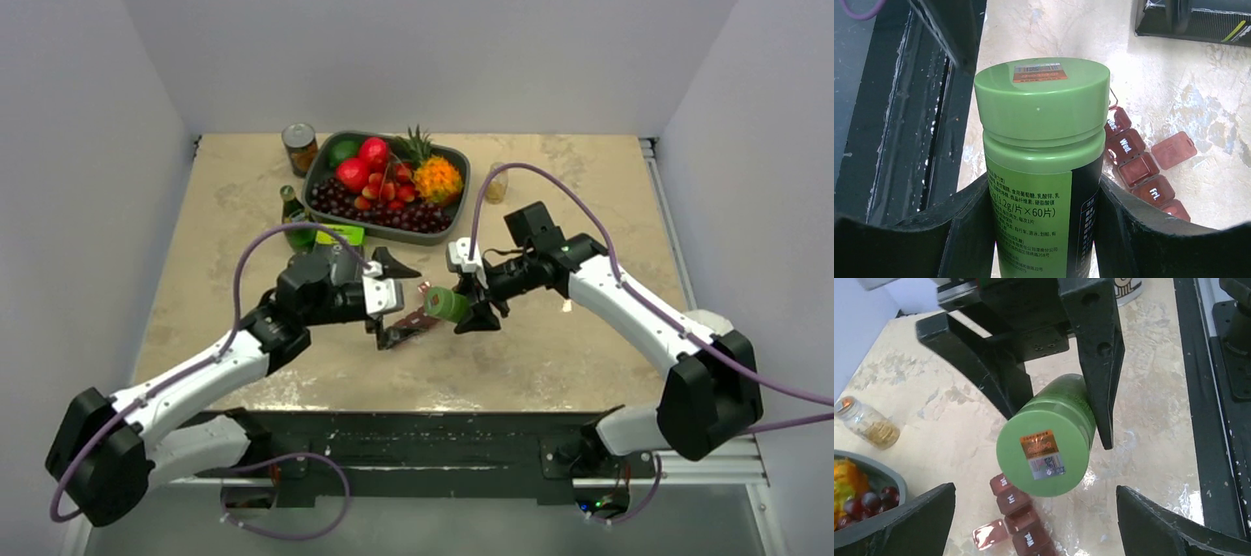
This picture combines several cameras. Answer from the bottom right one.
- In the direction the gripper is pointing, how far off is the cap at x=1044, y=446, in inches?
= 0.6
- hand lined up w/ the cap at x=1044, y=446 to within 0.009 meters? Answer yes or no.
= No.
